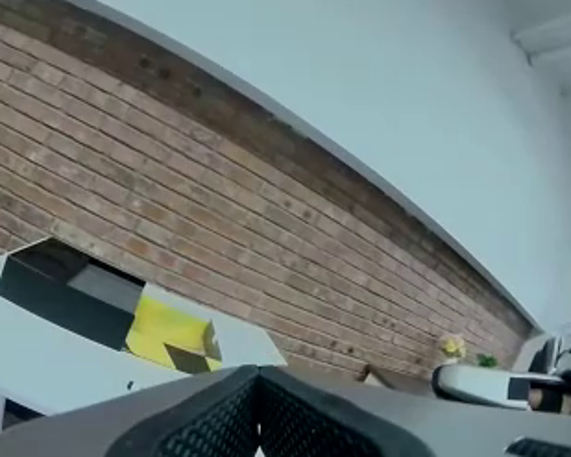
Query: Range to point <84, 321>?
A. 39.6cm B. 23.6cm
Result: A. 39.6cm
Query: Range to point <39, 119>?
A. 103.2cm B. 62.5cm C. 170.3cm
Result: B. 62.5cm
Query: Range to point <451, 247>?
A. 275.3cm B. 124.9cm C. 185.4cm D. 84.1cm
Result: B. 124.9cm
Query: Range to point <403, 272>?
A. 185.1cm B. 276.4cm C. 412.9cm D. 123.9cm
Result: D. 123.9cm
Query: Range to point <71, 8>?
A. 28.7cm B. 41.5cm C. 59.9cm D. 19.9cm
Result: C. 59.9cm
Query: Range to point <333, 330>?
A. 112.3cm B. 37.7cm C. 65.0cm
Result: A. 112.3cm
